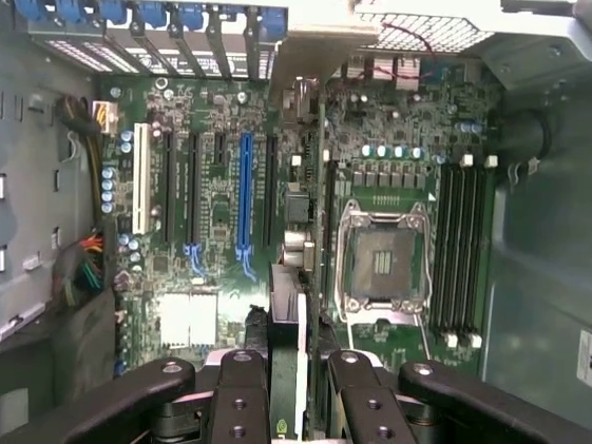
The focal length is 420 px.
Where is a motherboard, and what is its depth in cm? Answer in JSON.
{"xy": [213, 172], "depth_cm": 33.6}
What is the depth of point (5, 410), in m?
0.212
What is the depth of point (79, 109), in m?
0.281
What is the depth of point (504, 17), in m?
0.199
